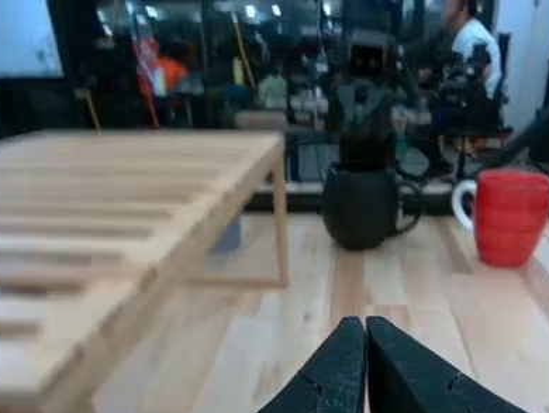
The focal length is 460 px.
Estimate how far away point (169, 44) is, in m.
4.119
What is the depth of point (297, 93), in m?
0.600
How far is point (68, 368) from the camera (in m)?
0.127
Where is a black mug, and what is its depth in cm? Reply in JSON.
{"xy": [362, 192], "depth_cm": 59.3}
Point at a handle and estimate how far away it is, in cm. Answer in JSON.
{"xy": [465, 188], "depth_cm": 63.2}
